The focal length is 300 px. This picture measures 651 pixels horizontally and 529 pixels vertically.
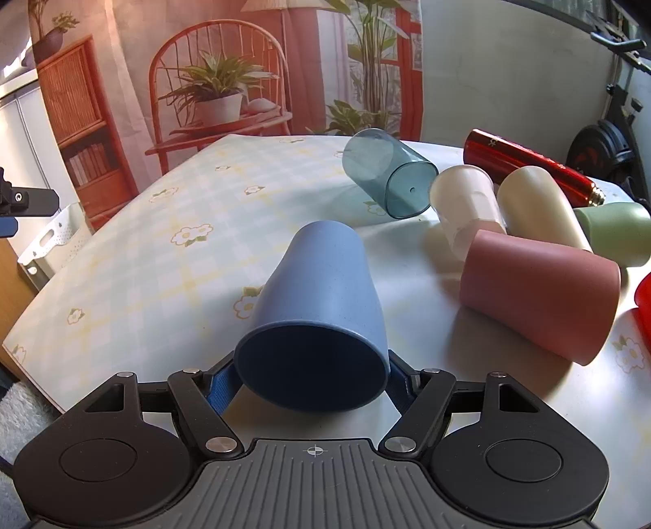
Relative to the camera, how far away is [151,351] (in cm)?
18.9

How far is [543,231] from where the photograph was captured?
184 millimetres

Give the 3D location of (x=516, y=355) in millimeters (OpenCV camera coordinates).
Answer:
(131, 46, 161)

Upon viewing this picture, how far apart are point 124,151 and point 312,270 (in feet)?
2.884

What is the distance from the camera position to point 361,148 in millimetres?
284

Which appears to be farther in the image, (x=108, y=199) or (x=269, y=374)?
(x=108, y=199)

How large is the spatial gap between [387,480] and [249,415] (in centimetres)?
12.5

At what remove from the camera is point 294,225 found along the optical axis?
0.934 ft

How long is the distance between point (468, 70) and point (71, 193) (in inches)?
65.08

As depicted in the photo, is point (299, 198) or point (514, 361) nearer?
point (514, 361)

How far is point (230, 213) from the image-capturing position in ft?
1.026

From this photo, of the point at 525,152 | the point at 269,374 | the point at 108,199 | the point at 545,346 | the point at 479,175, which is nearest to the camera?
the point at 269,374

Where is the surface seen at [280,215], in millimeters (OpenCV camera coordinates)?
(-34, -69, 300)

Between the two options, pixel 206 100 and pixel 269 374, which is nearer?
pixel 269 374

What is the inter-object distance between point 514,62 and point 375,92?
722mm

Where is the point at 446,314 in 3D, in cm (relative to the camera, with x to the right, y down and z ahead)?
(9.0, 2.1, 19.2)

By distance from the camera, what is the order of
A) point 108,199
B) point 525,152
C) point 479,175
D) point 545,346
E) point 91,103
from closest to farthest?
point 545,346
point 479,175
point 525,152
point 91,103
point 108,199

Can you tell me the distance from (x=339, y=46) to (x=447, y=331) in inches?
35.96

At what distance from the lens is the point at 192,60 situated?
60.8cm

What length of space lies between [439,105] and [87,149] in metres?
1.337

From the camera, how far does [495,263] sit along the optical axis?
0.516 feet

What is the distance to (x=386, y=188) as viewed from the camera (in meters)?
0.249

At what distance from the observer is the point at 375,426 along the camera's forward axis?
5.71 inches
